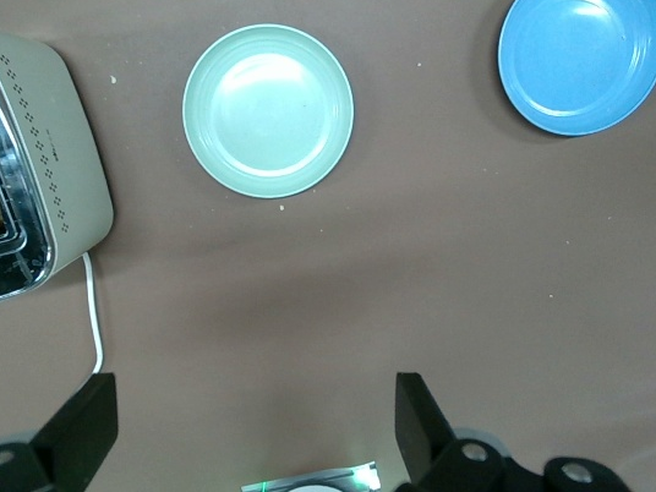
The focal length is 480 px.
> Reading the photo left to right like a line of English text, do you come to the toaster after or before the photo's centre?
Before
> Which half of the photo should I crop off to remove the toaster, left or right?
Left
